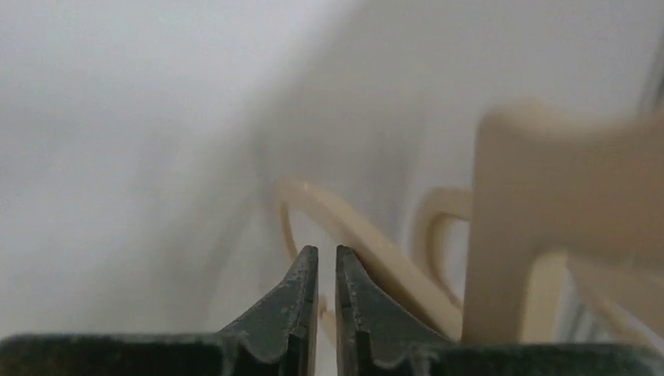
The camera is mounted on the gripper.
> How far does pixel <87, 249> lie from the point of view of this shot?
27.5 cm
> the depth at pixel <79, 262>?
27.6 cm
> How far from the camera would you say pixel <180, 48> is?
25.3 cm
> How far into the scene is pixel <176, 46>, counting from the camera?
25.2 cm
> Looking at this photo, what's the depth of pixel <238, 14>?
25.9 cm
> Checking: how far is pixel <212, 59> from my camera right now?
26.2 cm
